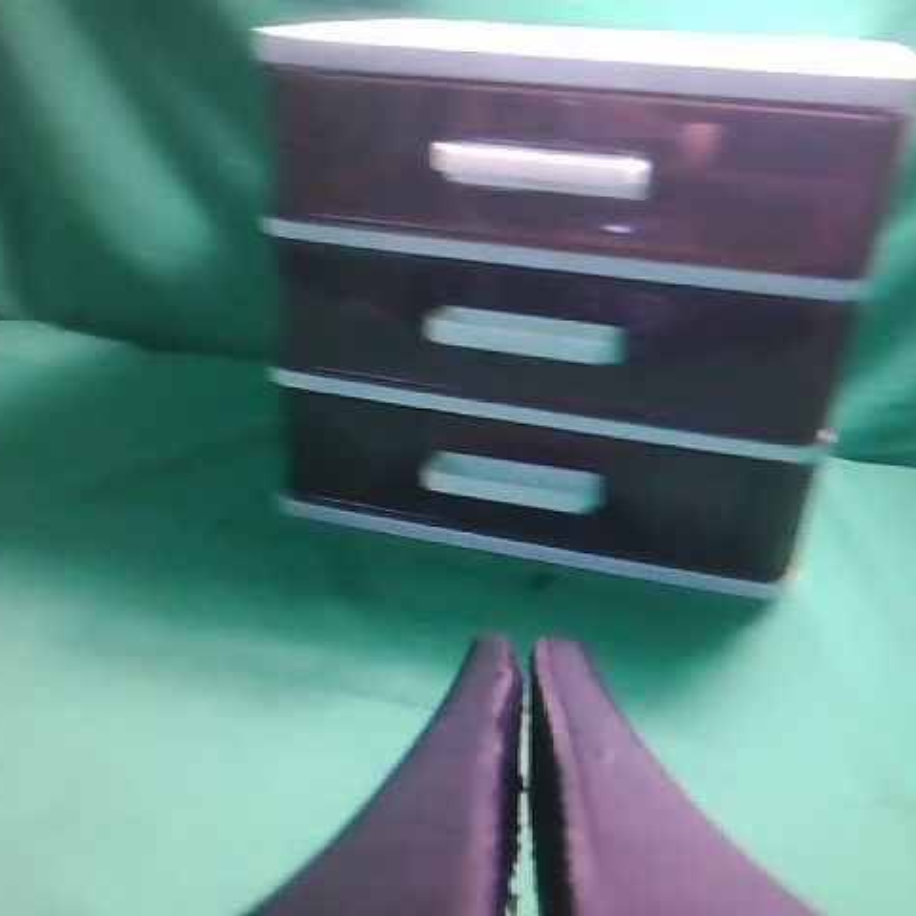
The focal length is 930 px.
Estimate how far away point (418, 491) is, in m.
0.531
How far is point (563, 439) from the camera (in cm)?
49.5
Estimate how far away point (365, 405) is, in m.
0.517
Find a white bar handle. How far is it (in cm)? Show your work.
Location: (539, 172)
Edge pixels: (428, 160), (650, 179)
Apparent size = √((650 − 428)² + (179 − 160)²) = 223 px
Physical size ≈ 10.8 cm
Depth = focal length × physical size / apparent size = 930 × 10.8 / 223 = 45.0 cm
